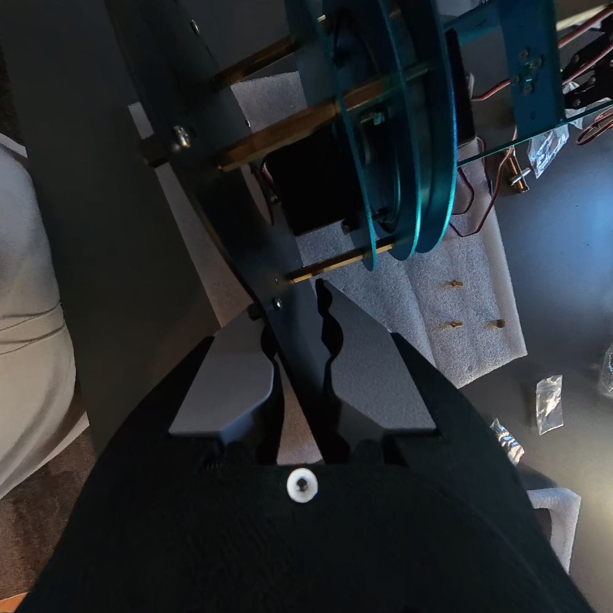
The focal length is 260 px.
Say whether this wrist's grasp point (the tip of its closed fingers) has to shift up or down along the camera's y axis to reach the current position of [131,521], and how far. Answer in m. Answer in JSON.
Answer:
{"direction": "down", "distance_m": 0.051}

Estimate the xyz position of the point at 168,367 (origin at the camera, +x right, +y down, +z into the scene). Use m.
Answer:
(-0.108, 0.048, 0.201)

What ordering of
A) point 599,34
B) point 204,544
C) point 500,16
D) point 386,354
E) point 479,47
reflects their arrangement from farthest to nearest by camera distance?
point 599,34 → point 479,47 → point 500,16 → point 386,354 → point 204,544

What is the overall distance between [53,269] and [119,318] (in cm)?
5.0

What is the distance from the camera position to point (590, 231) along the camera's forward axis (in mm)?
292

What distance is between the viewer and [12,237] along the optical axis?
0.498ft

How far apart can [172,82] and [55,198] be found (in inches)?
6.75

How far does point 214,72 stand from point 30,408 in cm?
21.8

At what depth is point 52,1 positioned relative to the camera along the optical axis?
0.168 metres

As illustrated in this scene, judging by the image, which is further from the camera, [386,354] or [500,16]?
[500,16]

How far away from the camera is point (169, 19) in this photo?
84 mm

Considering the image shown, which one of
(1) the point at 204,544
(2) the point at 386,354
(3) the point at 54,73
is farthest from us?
(3) the point at 54,73

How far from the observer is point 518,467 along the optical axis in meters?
0.293

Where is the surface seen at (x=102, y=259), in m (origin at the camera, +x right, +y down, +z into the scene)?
(-0.147, -0.034, 0.186)

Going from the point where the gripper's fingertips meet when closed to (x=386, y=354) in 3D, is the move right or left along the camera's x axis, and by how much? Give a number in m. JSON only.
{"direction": "right", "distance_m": 0.028}

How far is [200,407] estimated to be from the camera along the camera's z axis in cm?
6.9

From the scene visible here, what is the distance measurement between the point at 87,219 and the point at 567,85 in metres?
0.455

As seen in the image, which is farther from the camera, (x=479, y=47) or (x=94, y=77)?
(x=479, y=47)

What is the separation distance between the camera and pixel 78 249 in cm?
18.2

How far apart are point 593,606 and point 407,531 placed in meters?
0.589

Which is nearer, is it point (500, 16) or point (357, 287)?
point (500, 16)

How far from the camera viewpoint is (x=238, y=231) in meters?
0.086

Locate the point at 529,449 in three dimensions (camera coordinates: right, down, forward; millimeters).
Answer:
(255, 163, 294)

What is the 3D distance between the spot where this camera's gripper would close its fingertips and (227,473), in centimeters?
11.2

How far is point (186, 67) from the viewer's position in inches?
3.37

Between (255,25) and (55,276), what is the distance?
0.238 m

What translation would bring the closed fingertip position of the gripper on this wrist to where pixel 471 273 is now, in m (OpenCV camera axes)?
(0.166, -0.020, 0.103)
